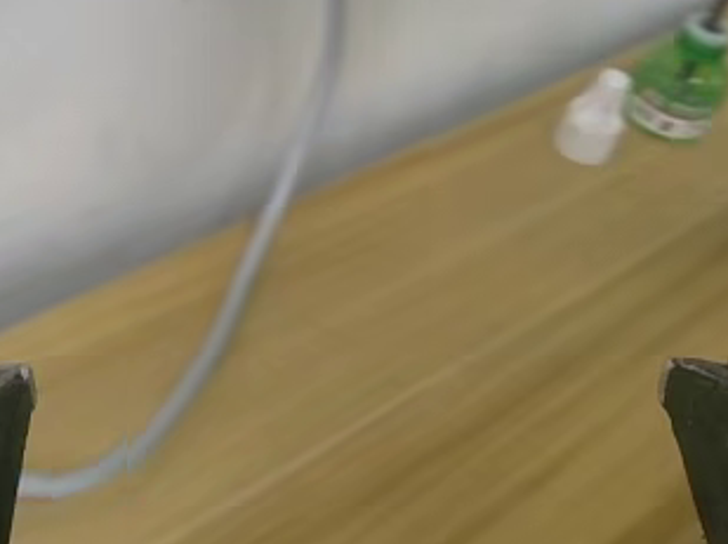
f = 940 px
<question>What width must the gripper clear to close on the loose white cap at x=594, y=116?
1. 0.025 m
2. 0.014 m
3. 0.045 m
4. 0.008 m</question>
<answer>1</answer>
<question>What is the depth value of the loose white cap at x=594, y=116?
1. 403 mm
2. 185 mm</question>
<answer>1</answer>
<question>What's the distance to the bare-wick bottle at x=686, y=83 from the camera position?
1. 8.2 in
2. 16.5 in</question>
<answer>2</answer>
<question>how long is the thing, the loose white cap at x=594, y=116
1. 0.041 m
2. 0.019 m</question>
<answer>1</answer>
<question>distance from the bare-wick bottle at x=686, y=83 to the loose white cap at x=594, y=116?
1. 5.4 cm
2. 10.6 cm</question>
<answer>1</answer>
